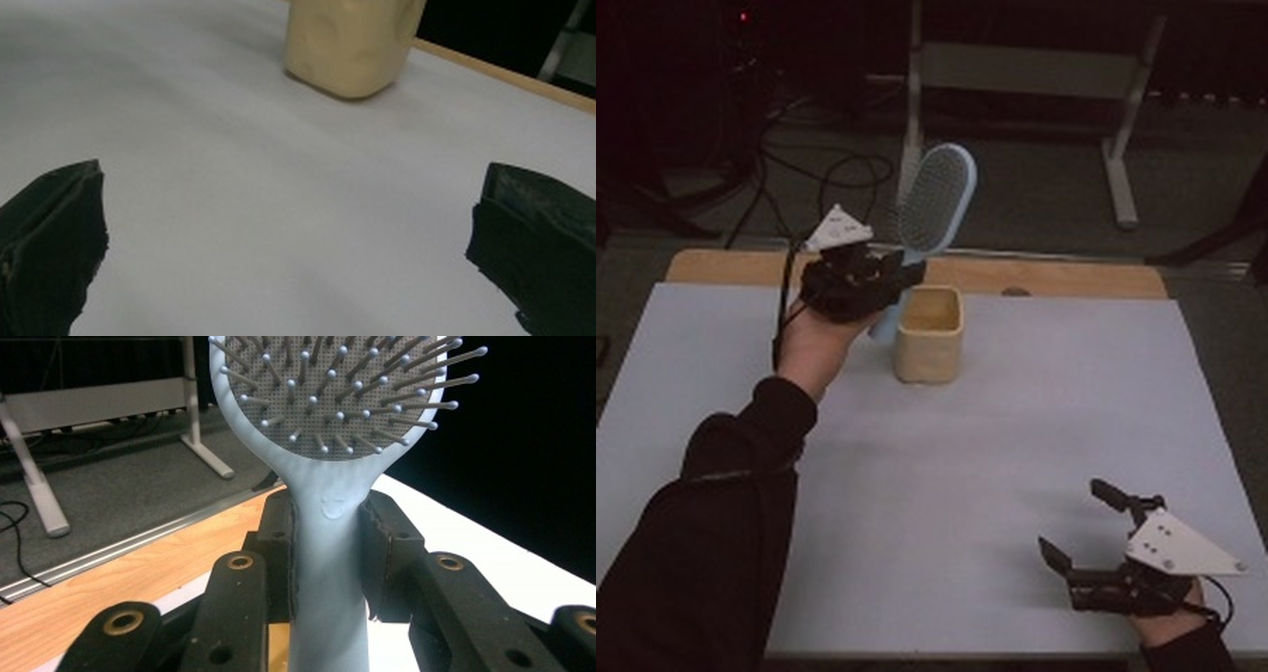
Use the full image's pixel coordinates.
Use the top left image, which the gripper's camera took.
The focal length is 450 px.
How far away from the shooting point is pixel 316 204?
0.818ft

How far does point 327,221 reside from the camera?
0.24m

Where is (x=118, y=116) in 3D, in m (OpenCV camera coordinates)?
(-0.120, -0.034, 0.287)

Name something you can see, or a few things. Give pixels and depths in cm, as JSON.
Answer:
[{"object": "cup", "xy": [361, 8], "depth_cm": 31.0}]

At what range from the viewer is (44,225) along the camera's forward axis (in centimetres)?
6.6

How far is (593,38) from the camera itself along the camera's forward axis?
1.55 m

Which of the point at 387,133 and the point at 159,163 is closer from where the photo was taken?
the point at 159,163

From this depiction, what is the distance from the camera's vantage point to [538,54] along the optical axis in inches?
64.80

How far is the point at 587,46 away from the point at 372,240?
166.0 centimetres

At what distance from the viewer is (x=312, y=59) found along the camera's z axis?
0.35 m

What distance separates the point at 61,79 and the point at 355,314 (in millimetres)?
267

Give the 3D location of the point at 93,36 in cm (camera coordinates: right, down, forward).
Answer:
(-18.6, -12.1, 38.7)

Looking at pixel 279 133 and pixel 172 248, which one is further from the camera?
pixel 279 133

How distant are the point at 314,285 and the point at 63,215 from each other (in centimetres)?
14.8

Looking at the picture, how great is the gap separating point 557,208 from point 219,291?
0.474 ft

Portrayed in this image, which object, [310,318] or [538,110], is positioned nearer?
[310,318]

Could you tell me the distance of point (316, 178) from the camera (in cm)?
26.9

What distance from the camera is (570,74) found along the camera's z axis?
5.347 ft
